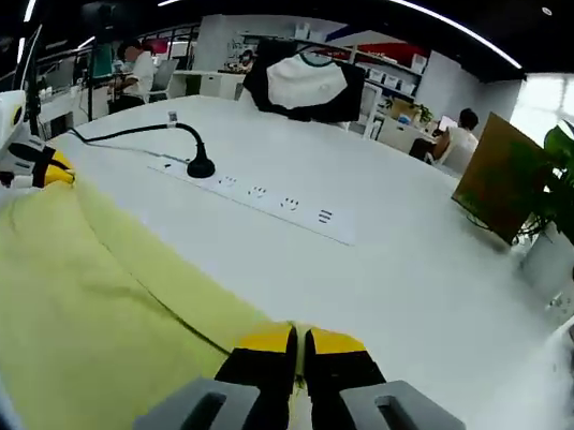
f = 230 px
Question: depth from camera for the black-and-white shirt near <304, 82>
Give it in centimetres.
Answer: 75.5 cm

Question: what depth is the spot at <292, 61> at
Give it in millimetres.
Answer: 765 mm

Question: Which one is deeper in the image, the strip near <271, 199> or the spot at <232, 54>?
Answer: The spot at <232, 54>

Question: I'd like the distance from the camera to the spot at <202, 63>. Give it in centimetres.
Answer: 476.1 cm

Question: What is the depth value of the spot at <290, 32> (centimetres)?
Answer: 386.2 cm

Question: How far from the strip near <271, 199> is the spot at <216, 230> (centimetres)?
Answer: 8.2 cm

